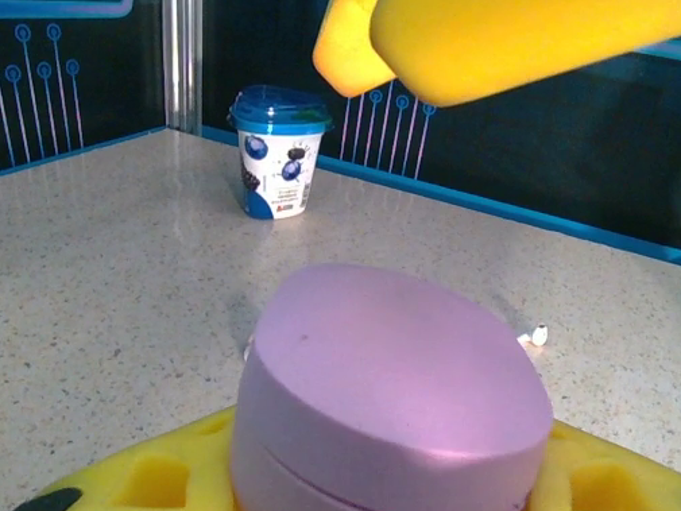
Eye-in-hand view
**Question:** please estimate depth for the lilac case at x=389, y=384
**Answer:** About 57mm from the camera.

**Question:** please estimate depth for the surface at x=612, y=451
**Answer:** About 69mm from the camera.

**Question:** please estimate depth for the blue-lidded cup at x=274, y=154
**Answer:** About 479mm from the camera.

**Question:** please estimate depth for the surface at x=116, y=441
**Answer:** About 273mm from the camera.

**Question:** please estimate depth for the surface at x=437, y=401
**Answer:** About 56mm from the camera.

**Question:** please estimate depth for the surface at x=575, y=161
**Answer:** About 615mm from the camera.

